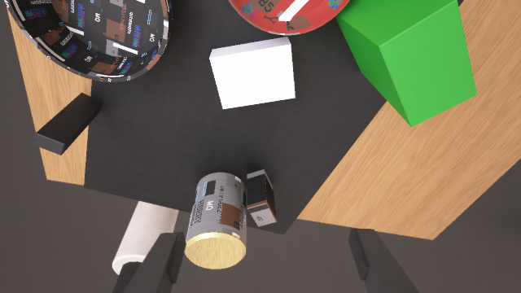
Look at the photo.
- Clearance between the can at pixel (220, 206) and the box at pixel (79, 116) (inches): 6.1
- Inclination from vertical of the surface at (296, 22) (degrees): 31
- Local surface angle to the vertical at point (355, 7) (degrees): 0
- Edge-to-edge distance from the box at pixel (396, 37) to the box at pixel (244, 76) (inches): 2.0
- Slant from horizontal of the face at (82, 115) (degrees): 90
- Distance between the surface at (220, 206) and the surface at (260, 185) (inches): 2.4
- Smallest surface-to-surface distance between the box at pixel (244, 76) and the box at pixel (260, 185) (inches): 4.7
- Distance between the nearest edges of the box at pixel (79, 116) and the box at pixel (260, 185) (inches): 8.1
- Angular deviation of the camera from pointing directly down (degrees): 36
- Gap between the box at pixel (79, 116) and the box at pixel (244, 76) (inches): 5.6
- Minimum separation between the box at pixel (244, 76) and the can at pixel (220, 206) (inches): 4.5
